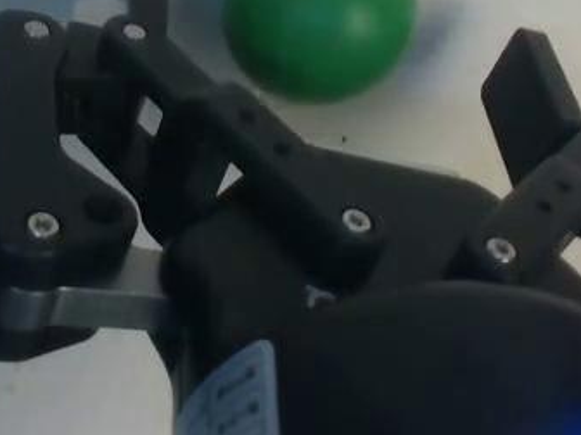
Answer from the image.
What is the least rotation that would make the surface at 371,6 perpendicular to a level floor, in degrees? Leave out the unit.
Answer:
57
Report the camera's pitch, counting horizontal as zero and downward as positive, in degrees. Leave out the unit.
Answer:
47
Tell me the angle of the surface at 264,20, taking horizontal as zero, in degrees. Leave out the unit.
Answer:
50
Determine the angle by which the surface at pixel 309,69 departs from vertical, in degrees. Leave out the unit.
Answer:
73
